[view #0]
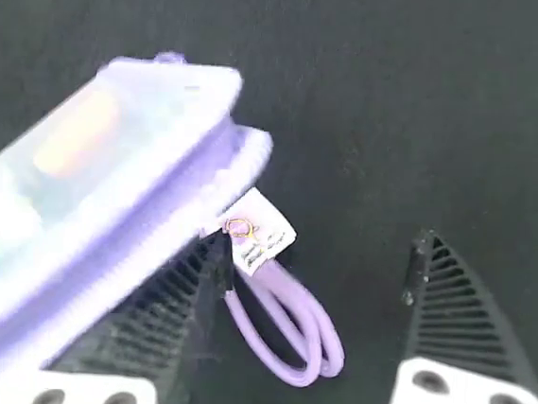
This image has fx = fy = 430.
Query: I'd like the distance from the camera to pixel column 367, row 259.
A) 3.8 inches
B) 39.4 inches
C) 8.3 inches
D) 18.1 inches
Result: C
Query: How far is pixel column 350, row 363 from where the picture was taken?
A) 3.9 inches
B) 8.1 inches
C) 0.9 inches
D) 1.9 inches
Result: B
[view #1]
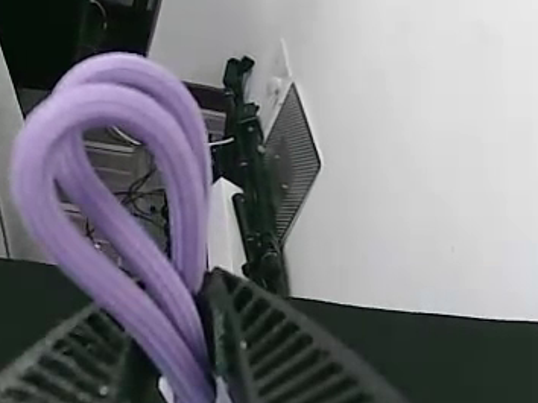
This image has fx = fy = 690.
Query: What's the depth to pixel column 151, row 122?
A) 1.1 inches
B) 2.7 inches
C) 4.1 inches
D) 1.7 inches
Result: C
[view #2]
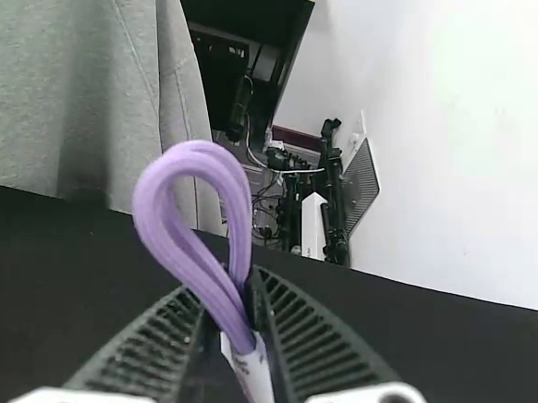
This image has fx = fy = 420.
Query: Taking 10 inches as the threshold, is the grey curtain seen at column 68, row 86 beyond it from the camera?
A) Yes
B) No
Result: A
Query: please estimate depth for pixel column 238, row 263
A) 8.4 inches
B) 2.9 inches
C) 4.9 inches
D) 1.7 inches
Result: C
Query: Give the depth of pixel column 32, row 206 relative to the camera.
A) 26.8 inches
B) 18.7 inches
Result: B
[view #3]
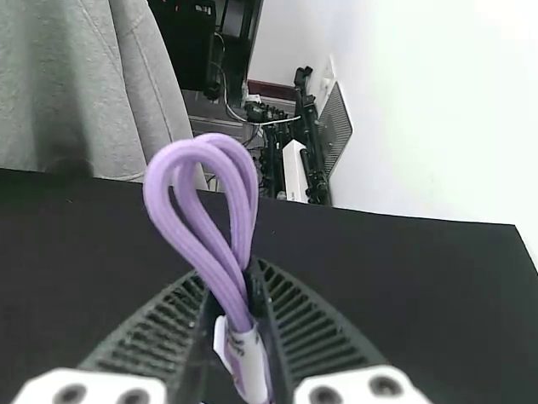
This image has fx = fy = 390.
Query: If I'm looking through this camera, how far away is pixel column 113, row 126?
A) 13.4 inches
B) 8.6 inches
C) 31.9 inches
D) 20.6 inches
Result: D
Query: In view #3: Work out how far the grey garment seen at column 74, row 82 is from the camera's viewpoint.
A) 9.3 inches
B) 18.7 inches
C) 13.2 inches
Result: B
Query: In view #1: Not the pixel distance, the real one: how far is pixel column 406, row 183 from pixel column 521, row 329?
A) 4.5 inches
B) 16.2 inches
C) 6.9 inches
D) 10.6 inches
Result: B
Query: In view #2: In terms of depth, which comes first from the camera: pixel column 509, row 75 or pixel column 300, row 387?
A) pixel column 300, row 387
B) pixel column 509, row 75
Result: A
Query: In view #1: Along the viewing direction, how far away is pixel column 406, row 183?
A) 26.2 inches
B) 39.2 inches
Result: B
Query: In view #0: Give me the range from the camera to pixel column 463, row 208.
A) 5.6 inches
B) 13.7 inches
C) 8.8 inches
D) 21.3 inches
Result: C
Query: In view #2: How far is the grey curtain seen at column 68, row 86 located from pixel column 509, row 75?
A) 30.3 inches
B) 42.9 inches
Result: A
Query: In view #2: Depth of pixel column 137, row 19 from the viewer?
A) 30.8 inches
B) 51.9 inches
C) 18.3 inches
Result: C
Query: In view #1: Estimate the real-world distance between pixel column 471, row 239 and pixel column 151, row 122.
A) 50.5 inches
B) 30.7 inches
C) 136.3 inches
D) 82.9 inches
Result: B
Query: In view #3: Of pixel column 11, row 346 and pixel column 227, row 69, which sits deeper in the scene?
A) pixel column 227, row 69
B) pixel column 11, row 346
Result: A
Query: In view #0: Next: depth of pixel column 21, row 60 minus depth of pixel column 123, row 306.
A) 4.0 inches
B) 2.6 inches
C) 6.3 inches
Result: A
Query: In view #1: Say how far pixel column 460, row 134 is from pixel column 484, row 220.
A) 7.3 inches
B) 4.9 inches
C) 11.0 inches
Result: B
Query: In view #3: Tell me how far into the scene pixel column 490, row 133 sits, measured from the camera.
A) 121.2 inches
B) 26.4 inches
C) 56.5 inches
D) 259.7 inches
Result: B
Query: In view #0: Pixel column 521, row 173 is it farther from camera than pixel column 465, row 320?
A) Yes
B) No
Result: A
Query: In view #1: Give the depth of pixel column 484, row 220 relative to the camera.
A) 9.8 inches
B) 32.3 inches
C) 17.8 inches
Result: B
